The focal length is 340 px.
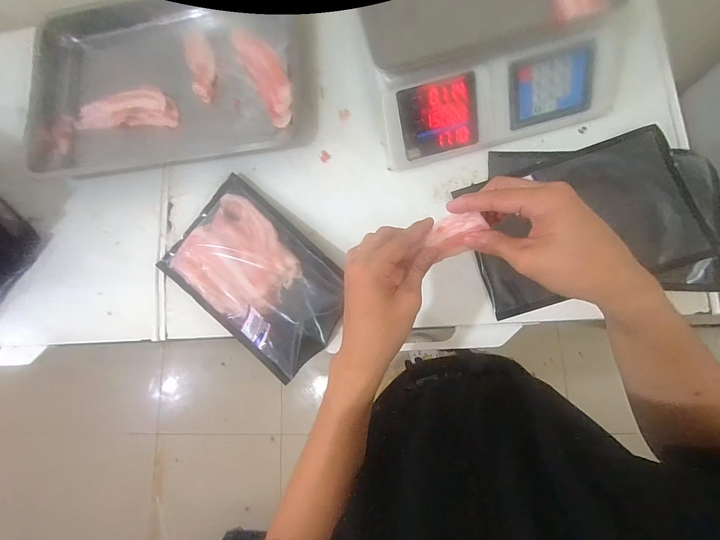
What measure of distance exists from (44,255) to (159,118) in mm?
325

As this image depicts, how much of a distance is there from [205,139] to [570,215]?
1.908 ft

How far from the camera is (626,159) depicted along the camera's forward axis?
495 millimetres

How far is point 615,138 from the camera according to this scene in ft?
1.652

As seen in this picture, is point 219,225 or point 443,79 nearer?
point 443,79

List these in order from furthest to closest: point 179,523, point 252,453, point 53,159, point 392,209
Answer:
point 252,453
point 179,523
point 53,159
point 392,209

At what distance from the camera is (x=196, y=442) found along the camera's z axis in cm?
165.3

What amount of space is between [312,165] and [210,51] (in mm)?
288

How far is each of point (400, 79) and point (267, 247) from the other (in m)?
0.309

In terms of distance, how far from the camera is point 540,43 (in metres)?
0.451

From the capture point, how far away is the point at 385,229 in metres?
0.343

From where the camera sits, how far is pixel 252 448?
71.29 inches

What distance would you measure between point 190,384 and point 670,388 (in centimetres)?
181.3

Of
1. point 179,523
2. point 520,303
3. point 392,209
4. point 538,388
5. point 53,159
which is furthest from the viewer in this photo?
point 179,523

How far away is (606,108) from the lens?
50.4 centimetres

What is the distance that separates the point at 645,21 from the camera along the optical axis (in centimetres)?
47.3

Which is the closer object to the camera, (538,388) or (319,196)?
(538,388)

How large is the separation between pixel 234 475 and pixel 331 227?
5.693 ft

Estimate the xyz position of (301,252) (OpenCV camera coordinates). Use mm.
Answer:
(-90, -27, 526)

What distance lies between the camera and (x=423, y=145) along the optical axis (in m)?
0.513

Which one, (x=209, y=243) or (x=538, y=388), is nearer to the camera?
(x=538, y=388)

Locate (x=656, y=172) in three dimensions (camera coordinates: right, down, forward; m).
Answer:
(0.421, -0.138, 0.484)

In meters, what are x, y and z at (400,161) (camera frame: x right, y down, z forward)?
(0.062, -0.167, 0.523)
